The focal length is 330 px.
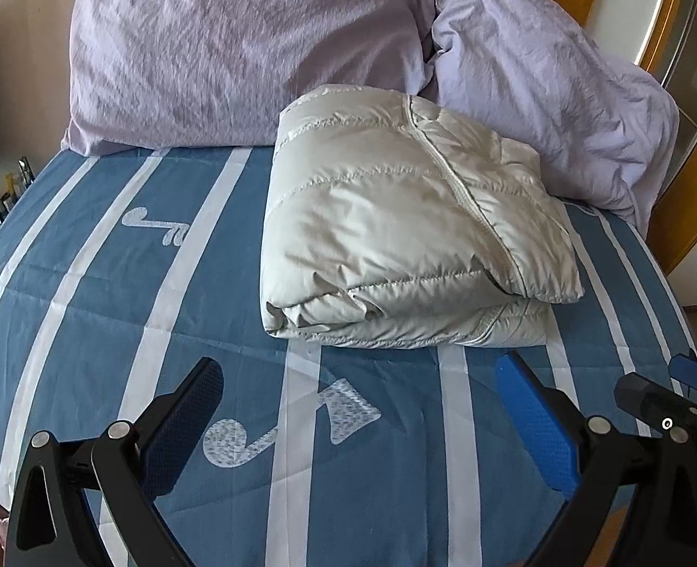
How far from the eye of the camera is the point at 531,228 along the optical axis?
22.3 centimetres

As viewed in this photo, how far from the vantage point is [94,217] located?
0.989ft

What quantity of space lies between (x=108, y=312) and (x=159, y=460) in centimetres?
24.0

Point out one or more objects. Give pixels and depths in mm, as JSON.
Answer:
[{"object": "blue striped bed sheet", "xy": [93, 301], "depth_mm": 242}]

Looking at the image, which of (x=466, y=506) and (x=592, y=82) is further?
(x=592, y=82)

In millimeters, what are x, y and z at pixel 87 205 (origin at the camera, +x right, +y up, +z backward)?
(-327, 90, -311)

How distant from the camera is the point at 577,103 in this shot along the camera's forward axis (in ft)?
1.16

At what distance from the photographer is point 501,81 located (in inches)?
14.17

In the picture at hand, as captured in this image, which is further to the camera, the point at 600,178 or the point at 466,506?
the point at 600,178

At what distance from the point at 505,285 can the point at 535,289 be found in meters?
0.03

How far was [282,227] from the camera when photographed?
0.739 ft

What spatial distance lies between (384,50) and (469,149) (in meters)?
0.22

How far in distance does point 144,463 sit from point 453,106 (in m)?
0.48

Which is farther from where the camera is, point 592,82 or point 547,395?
point 592,82

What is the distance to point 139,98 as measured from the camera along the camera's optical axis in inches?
12.70

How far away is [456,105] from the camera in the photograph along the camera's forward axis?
395mm

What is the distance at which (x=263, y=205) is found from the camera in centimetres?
35.4

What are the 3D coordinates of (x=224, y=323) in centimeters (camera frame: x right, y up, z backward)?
(-10.0, -3.3, -25.5)
